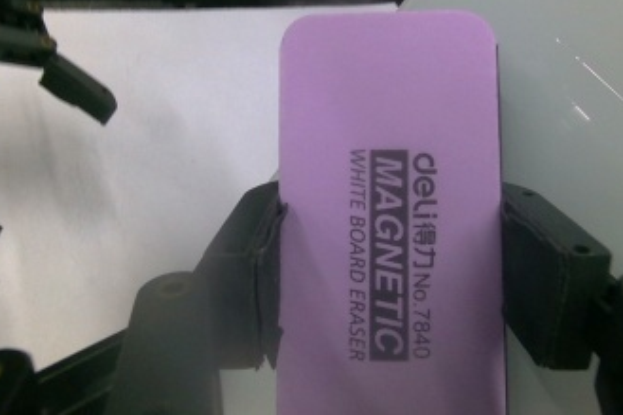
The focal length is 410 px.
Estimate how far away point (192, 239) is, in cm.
27.3
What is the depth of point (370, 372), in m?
0.09
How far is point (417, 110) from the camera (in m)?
0.09
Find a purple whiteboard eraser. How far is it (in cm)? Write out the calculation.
Position in the image: (392, 321)
Edges: (288, 213), (497, 213)
Apparent span = 497 − 288 = 209 px
Physical span ≈ 4.5 cm
Depth = focal length × physical span ÷ apparent span = 410 × 4.5 ÷ 209 = 8.8 cm
